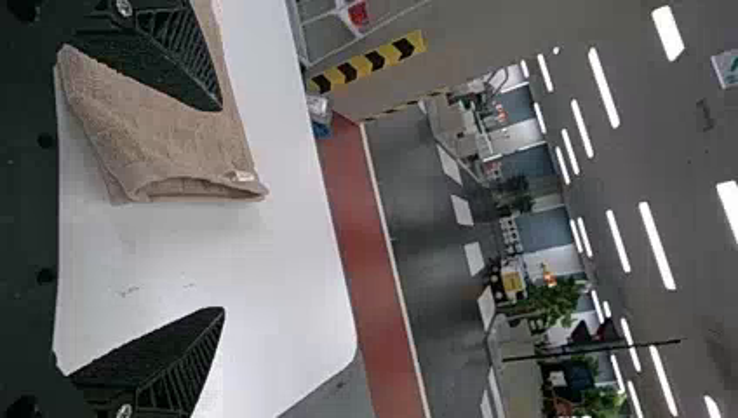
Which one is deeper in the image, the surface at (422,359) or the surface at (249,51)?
the surface at (422,359)
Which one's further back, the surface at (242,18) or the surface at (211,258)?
the surface at (242,18)
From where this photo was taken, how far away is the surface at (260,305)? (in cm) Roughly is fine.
38 cm
